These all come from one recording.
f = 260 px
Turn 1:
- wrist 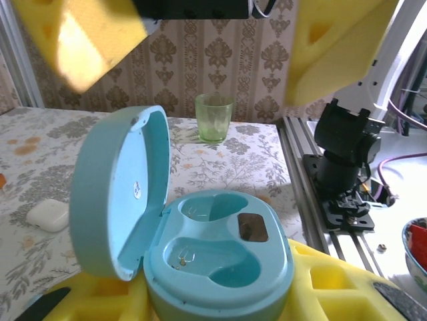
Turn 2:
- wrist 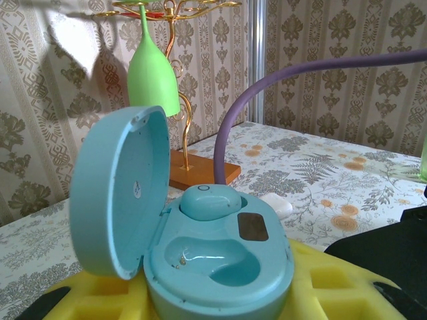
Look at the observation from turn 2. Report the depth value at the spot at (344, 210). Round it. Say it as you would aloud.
Forty-five centimetres
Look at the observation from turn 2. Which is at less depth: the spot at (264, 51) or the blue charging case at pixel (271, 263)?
The blue charging case at pixel (271, 263)
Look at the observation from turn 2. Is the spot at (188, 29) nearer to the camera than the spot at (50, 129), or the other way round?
The spot at (50, 129)
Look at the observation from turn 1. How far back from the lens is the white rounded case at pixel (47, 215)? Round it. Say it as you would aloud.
Thirty-five centimetres
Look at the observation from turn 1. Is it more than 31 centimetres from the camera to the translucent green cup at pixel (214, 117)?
Yes
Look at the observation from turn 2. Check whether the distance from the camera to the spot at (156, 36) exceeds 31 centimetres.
Yes
